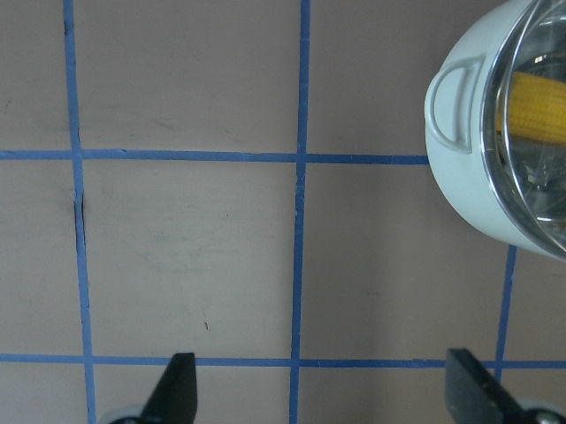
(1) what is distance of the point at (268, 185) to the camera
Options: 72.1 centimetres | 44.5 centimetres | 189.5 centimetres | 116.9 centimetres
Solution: 44.5 centimetres
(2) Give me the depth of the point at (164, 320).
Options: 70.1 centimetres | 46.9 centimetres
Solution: 46.9 centimetres
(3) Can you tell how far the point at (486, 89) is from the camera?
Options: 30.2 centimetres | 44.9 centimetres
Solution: 30.2 centimetres
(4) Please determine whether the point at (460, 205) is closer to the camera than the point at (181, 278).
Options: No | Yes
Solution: Yes
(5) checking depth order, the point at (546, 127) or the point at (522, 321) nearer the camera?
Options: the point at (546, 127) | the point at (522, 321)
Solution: the point at (546, 127)
